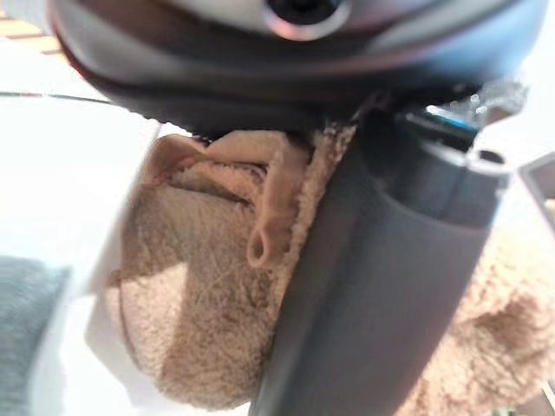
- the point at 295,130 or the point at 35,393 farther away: The point at 35,393.
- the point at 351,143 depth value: 61 millimeters.
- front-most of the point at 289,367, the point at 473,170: The point at 473,170.
